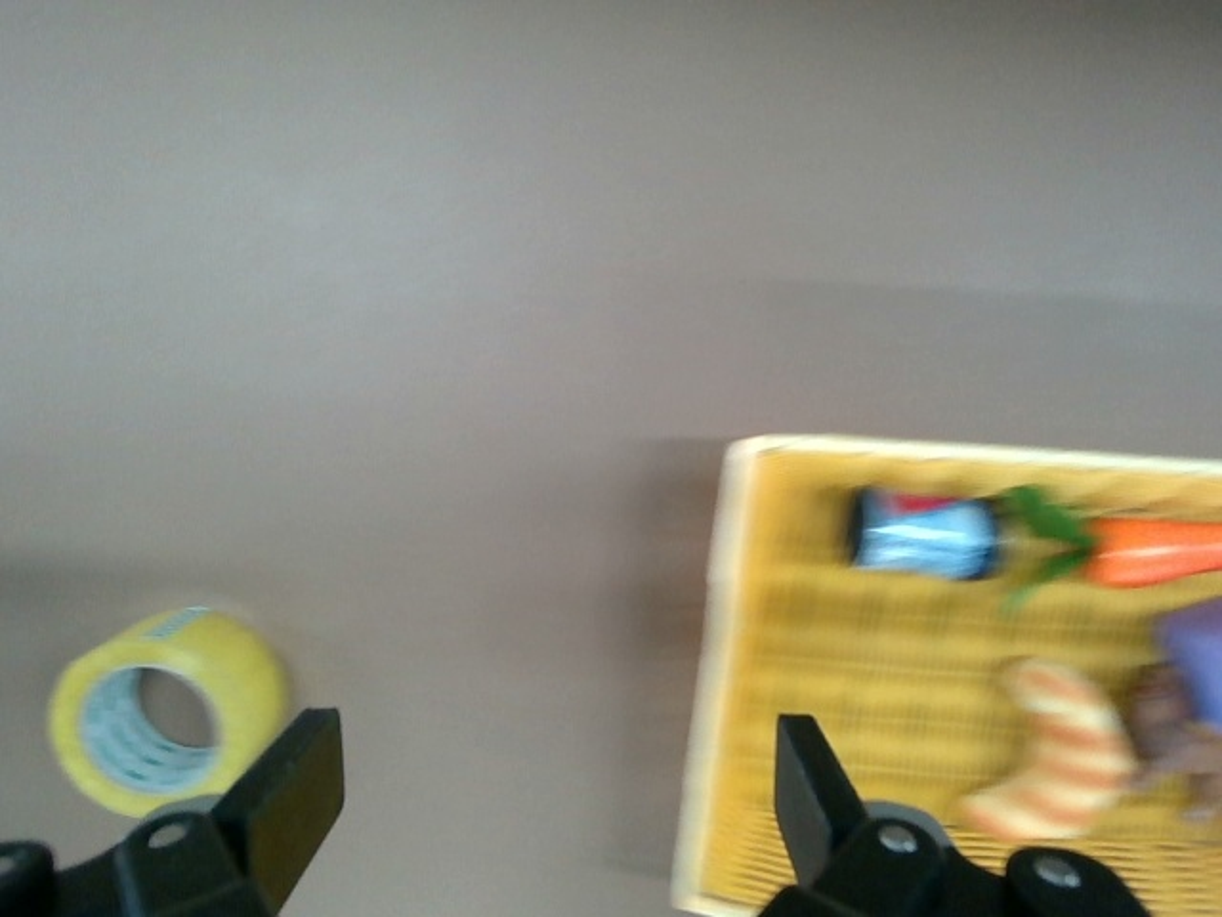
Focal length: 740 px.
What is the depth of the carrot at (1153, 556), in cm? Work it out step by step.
Real span ~ 3.6 cm
Edges: (1153, 520), (1153, 583)
Span in pixels = 583 - 520 = 63 px
Distance from the camera = focal length * real span / span in pixels = 740 * 3.6 / 63 = 42.3 cm
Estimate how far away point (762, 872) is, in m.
0.422
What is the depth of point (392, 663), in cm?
46.0
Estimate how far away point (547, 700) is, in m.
0.461
